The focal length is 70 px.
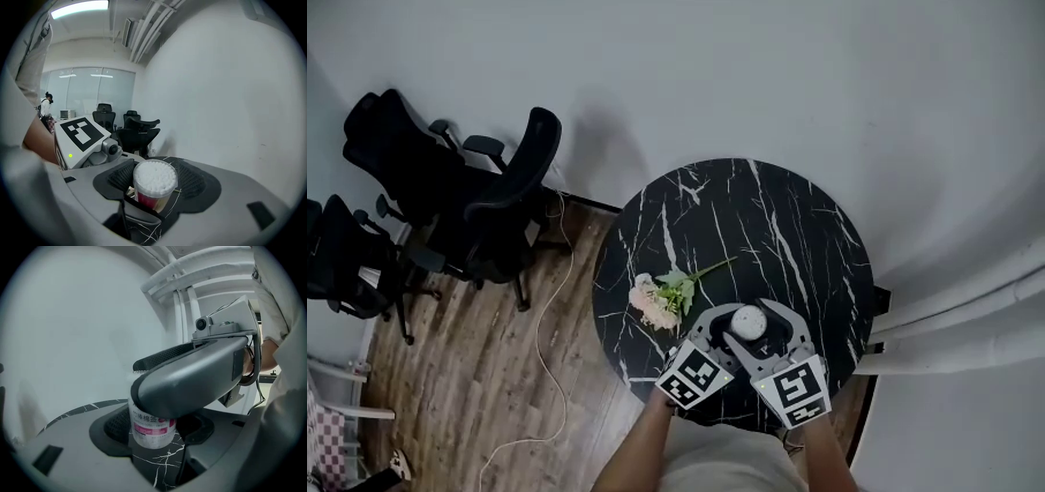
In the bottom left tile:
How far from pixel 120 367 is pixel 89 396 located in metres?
0.354

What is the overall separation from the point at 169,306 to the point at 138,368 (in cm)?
143.5

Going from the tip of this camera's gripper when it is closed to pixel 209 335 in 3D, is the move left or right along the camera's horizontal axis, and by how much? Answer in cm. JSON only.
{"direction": "right", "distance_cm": 8.7}

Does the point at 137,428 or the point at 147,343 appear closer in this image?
the point at 137,428

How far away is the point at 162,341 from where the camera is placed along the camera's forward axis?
101.5cm

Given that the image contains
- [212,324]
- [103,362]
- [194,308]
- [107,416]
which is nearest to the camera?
[107,416]

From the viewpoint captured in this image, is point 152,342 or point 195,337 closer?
point 195,337

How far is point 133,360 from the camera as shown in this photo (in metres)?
0.702

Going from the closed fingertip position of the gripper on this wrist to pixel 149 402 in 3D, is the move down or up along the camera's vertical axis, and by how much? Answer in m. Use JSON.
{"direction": "up", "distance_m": 0.032}

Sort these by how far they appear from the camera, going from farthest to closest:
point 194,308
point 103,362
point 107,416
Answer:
point 194,308
point 103,362
point 107,416

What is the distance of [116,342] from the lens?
0.579 meters

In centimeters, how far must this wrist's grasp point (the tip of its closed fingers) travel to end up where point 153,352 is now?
82.5

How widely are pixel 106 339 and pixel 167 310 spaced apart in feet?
3.707

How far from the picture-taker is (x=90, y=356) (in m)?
0.439

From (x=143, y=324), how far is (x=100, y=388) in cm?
78.5

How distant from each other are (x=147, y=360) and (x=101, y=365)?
554 millimetres

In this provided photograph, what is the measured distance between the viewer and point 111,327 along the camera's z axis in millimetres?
533

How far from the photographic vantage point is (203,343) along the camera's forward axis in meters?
0.105

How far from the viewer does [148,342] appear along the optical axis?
83.9cm

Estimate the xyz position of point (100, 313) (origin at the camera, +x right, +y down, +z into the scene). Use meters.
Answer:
(-0.444, -0.467, 0.446)

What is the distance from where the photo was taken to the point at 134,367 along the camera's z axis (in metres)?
0.113

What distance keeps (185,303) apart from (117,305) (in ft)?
2.515

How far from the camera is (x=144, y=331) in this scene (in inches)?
31.13

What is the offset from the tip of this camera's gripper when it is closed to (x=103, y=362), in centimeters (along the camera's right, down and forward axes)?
(-40.6, -10.2, 40.0)

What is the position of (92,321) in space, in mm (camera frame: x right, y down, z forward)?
(-481, -373, 415)

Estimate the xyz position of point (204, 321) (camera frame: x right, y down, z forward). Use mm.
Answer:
(90, -84, 100)

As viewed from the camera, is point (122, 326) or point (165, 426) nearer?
point (165, 426)
